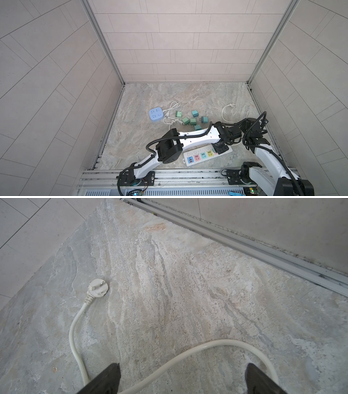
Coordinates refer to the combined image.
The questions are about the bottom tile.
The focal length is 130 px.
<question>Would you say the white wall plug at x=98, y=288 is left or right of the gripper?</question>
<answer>left</answer>
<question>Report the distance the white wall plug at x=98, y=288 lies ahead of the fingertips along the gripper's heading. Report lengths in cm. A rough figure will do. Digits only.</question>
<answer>17</answer>
